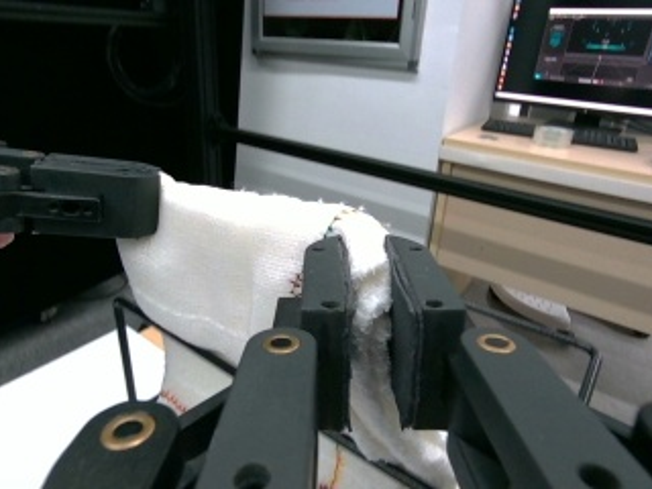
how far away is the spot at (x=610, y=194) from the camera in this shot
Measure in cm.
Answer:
The camera is 107.3 cm from the spot at (x=610, y=194).
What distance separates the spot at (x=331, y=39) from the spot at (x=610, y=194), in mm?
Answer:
About 907 mm.
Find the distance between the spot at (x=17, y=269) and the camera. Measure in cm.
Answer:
148.1 cm from the camera.
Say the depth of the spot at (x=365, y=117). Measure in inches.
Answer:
Around 55.5 in.
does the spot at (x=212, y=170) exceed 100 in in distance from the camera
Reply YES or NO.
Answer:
NO
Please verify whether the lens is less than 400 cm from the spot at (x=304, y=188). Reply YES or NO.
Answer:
YES
